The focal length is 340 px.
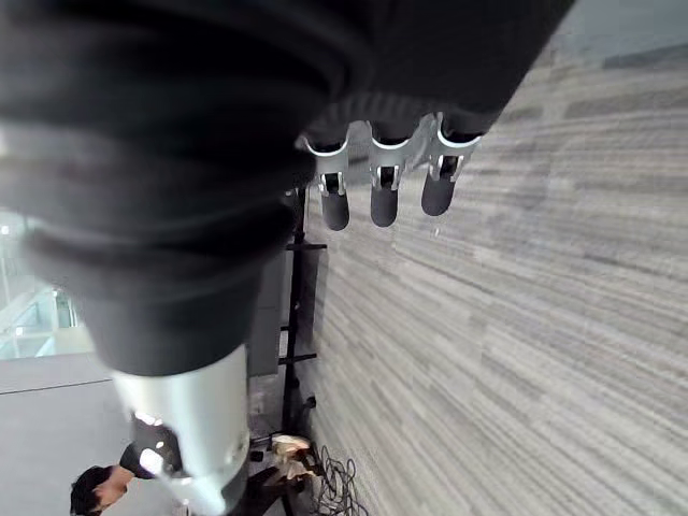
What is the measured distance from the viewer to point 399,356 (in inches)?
42.15

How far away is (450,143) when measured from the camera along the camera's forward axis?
12.5 centimetres

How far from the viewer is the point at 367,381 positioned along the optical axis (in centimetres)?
126.8

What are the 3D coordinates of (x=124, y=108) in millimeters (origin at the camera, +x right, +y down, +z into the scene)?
(-27, -22, 45)

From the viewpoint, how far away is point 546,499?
25.26 inches

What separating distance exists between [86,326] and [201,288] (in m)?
0.03

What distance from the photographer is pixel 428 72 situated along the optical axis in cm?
6.9

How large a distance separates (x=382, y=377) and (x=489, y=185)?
2.358ft

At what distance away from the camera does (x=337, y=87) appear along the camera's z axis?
0.06 metres

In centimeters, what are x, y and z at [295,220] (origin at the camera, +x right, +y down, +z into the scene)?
(-0.7, -1.1, 7.3)

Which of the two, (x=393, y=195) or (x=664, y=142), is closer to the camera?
(x=393, y=195)

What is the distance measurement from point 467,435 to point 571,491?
250mm

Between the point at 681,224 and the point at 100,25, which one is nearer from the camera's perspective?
the point at 100,25

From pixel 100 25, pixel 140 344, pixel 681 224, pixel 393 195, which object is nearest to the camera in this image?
pixel 100 25

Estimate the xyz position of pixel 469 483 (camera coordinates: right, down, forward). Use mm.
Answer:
(342, 505, 824)

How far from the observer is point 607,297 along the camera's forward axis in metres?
0.54

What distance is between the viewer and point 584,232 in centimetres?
56.9

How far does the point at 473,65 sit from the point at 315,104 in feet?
0.12

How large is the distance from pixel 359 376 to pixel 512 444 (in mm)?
671

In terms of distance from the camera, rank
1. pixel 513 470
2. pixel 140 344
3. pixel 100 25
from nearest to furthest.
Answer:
1. pixel 100 25
2. pixel 140 344
3. pixel 513 470

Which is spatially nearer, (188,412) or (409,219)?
(188,412)

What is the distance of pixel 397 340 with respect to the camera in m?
1.08

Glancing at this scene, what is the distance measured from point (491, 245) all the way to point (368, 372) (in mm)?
700
